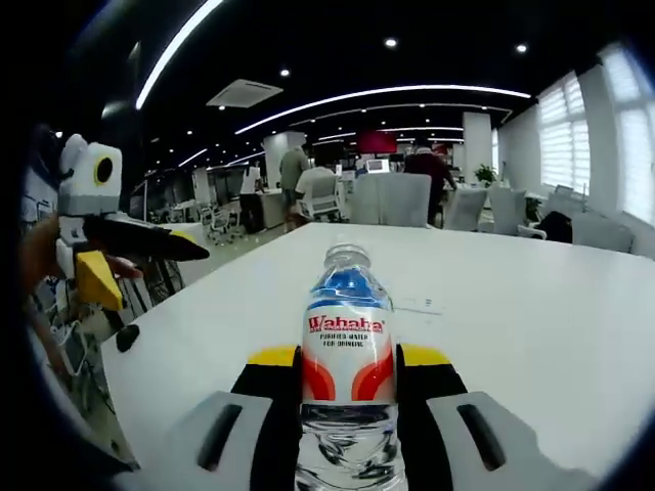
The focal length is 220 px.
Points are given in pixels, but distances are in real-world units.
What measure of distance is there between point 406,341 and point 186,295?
0.65 m

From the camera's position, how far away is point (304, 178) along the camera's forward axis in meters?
2.75

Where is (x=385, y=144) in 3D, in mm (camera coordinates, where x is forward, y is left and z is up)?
(3472, -693, 1879)

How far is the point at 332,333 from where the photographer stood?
9.6 centimetres

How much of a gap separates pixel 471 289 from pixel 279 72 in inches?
151.70

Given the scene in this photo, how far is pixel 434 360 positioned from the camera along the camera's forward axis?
8.5 cm

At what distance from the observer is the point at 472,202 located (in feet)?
5.10

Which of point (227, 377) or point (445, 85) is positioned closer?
point (227, 377)

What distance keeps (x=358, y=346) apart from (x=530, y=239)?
1.04 meters

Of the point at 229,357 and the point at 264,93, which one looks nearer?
the point at 229,357

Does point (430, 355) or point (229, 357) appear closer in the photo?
point (430, 355)

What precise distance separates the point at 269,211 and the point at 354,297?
14.518ft

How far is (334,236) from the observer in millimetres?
958

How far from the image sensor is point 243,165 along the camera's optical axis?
201.88 inches

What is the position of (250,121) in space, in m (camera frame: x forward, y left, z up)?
(4.294, 2.372, 3.217)

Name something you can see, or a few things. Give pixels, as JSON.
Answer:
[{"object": "water bottle", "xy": [348, 338]}, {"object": "bench", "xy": [532, 338]}]

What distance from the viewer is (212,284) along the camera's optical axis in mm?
612

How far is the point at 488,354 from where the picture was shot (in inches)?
11.16
